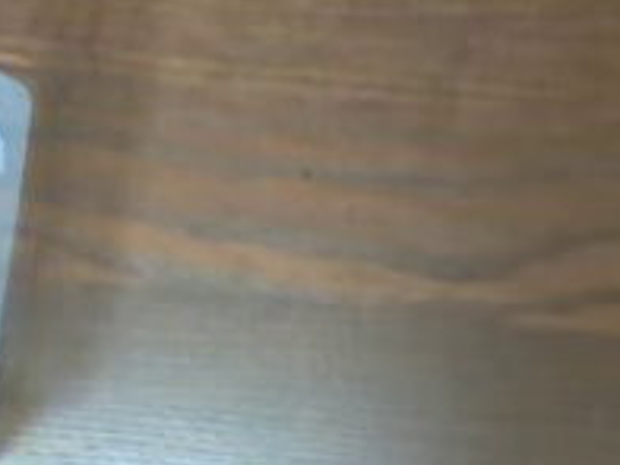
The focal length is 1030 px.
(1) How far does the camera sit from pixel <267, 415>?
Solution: ~15.8 inches
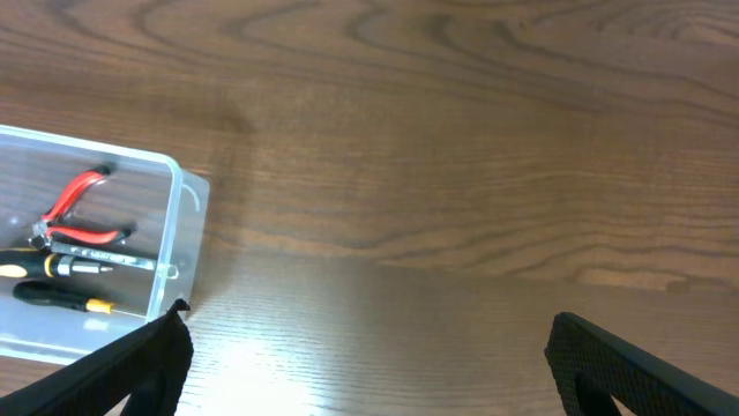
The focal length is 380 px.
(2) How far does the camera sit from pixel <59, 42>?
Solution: ~16.5 inches
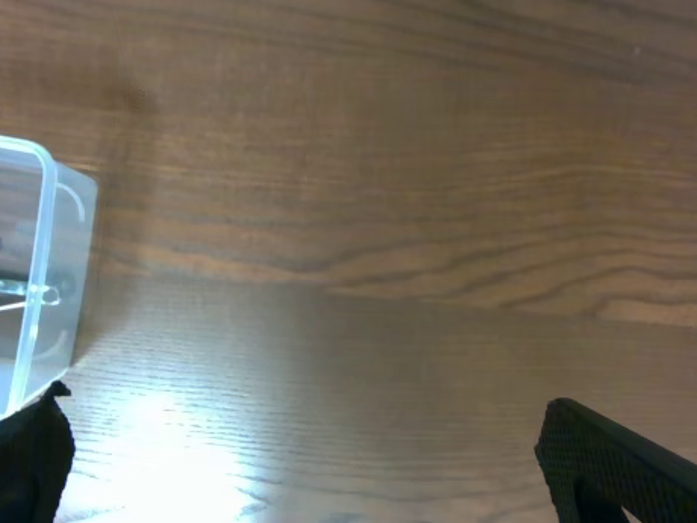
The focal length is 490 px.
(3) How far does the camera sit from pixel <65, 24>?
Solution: ~14.6 inches
